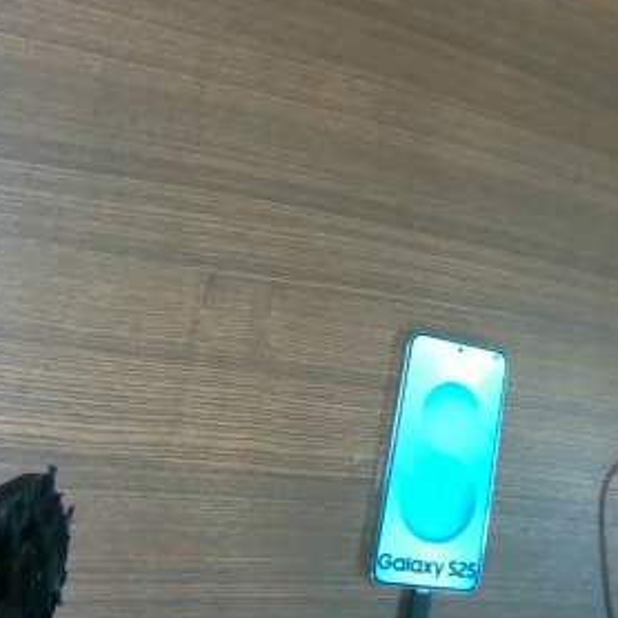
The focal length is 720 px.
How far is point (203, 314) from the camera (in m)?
0.40
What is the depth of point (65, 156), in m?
0.38
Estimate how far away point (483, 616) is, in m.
0.44
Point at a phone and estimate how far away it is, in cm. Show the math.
Position in the image: (430, 539)
Endpoints: (423, 587), (462, 344)
Span in the image = √((462 - 423)² + (587 - 344)²) = 246 px
True span ≈ 14.4 cm
Distance = focal length × true span / span in the image = 720 × 14.4 / 246 = 42.1 cm
